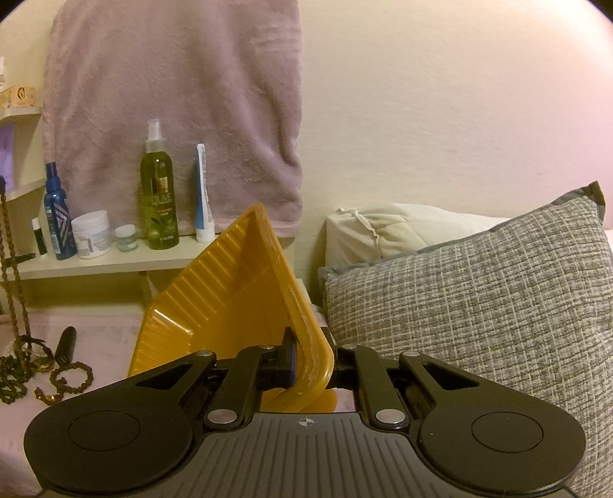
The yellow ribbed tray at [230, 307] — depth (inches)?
11.6 inches
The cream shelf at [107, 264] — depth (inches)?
12.4 inches
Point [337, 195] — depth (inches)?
18.8 inches
